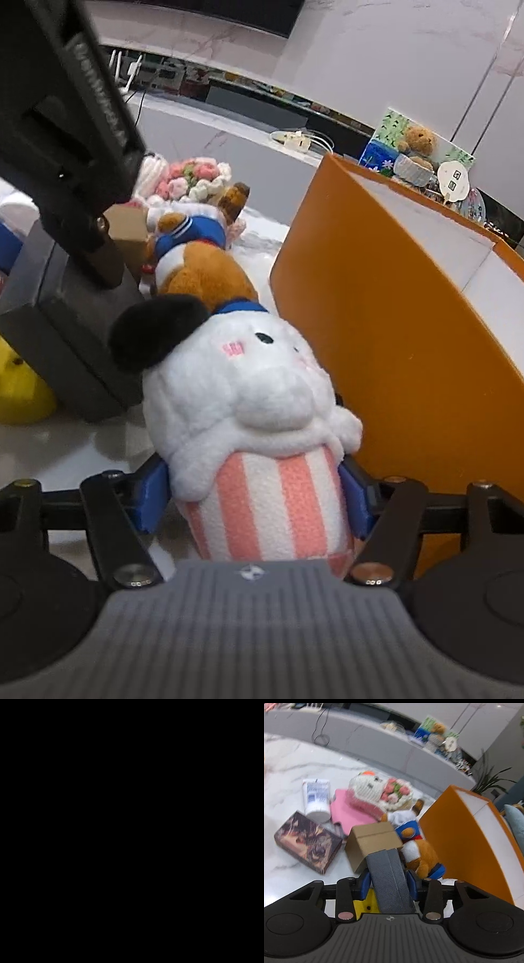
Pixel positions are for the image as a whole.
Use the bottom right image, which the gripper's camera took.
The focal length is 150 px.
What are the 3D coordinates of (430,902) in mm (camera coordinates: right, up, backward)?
(20, -37, -73)

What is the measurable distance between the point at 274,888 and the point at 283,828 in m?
0.08

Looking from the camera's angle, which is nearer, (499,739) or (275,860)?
(275,860)

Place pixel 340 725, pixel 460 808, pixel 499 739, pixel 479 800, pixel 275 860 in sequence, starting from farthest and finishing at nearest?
pixel 499 739, pixel 340 725, pixel 479 800, pixel 460 808, pixel 275 860

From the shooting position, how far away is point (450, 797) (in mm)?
249

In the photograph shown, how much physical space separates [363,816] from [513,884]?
40.0 cm

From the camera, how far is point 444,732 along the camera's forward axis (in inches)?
44.33

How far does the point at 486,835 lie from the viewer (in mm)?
375

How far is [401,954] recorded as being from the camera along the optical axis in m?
0.04

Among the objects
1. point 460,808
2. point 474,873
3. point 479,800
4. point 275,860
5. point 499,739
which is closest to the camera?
point 275,860

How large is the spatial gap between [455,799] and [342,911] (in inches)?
9.54

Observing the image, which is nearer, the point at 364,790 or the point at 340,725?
the point at 364,790

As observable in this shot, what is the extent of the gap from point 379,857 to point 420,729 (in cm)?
145.4

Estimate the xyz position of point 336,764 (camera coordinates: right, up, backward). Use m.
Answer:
(-0.140, 0.168, -0.316)

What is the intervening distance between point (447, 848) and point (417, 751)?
3.729 ft

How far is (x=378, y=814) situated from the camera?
0.24 meters

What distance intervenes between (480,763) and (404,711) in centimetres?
100.7

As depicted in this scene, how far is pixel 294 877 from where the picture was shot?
0.15m

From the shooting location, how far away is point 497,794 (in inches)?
66.38

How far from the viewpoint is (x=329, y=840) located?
0.18 m

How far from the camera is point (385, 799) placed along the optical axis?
23.5cm

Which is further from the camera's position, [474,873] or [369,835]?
[474,873]

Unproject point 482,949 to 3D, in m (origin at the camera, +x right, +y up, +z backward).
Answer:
(0.031, -0.040, -0.033)
